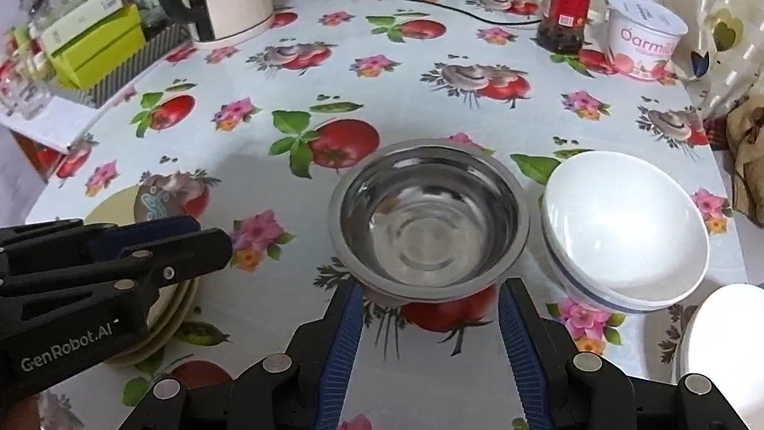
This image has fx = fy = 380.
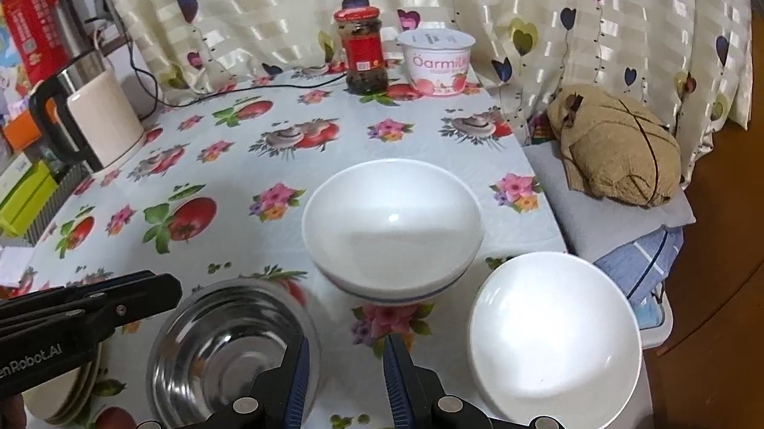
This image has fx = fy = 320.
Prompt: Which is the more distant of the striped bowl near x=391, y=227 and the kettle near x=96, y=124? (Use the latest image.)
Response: The kettle, I'd say.

